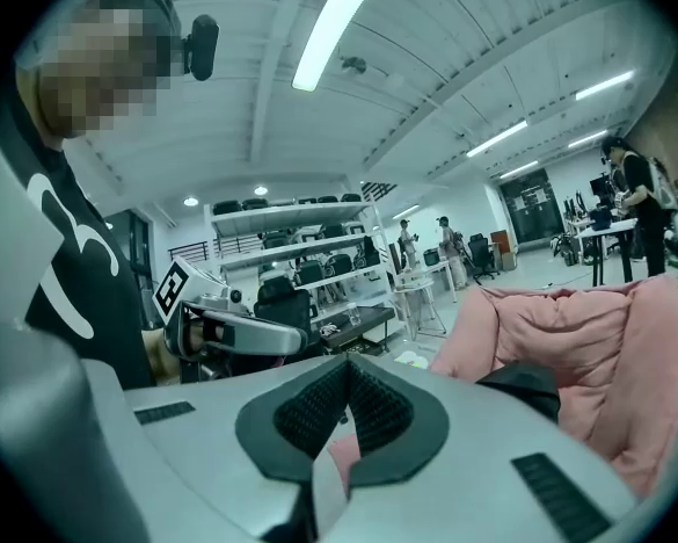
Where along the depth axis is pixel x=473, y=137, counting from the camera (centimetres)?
234.4
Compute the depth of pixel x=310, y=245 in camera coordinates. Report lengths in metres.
1.934
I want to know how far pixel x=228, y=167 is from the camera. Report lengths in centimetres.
207.5
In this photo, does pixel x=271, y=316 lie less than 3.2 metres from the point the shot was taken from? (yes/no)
yes
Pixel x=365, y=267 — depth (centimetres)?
220.4
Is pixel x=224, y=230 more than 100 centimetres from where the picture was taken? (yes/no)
yes
